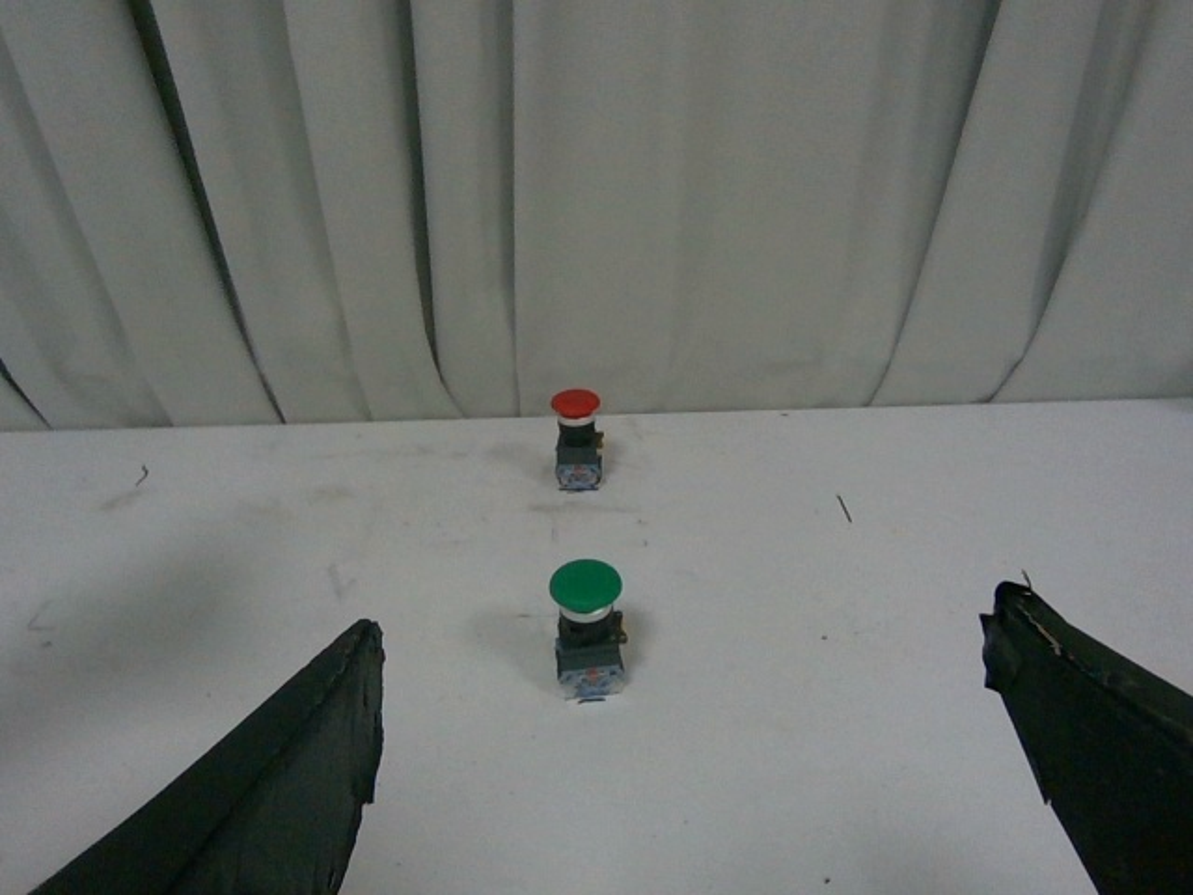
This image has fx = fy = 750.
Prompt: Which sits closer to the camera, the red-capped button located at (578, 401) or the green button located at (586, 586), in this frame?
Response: the green button

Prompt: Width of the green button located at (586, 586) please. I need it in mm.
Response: 38mm

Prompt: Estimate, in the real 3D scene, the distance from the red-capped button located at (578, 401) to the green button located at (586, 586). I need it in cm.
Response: 22.1cm

